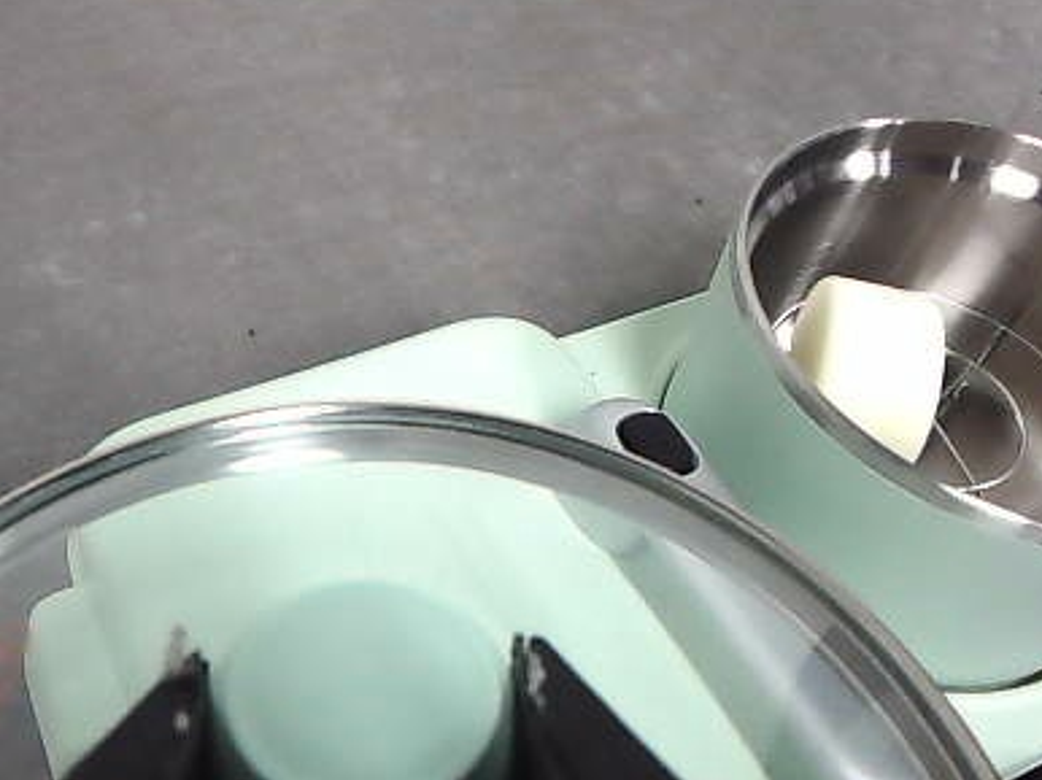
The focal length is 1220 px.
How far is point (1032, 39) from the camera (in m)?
0.67
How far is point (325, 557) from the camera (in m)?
0.20
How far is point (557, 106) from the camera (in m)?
0.60
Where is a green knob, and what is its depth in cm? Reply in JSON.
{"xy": [357, 759], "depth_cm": 9.8}
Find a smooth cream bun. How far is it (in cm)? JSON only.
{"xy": [870, 363], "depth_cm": 34.5}
